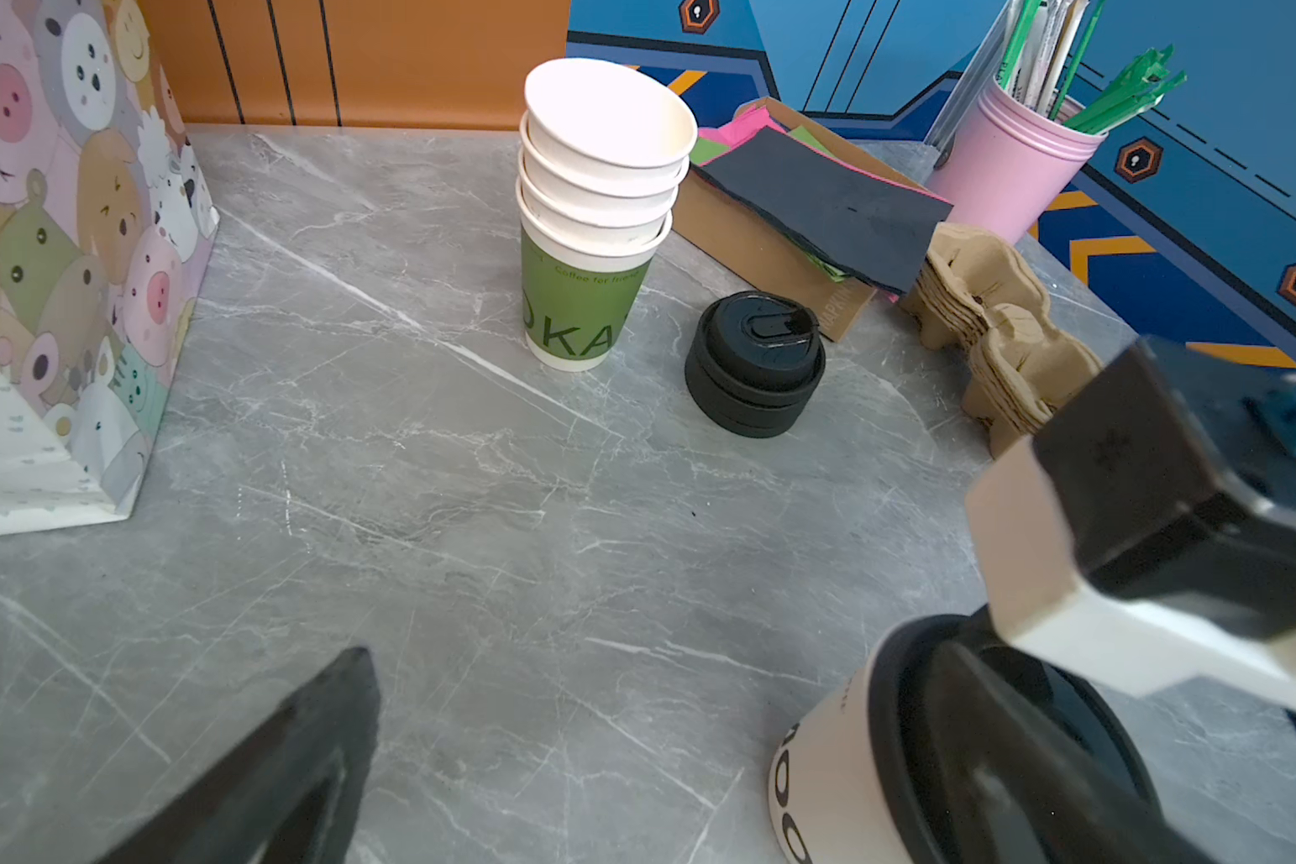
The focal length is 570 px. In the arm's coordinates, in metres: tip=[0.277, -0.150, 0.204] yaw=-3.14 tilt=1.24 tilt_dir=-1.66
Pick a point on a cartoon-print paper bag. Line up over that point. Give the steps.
Cartoon-print paper bag: at (39, 202)
Going straight down, the gripper lands at: (526, 830)
Gap right in the picture ~ -0.209 m
Gap up in the picture ~ 0.151 m
Picture right, in the arm's axes = (cos(yaw), sin(yaw)) = (cos(-3.14), sin(-3.14)) = (-1.000, -0.002)
Picture up, in the arm's axes = (-sin(yaw), cos(yaw)) = (0.002, -1.000)
Move = gap right * picture right + gap up * picture up = -0.209 * (-1.000, -0.002) + 0.151 * (0.002, -1.000) = (0.209, -0.151) m
Target = tip + move = (0.277, -0.150) + (0.209, -0.151) = (0.486, -0.301) m
Distance to move = sqrt(0.209**2 + (-0.151)**2) = 0.258 m
Lined up to begin with (within 0.02 m)? 0.258 >= 0.02, so no
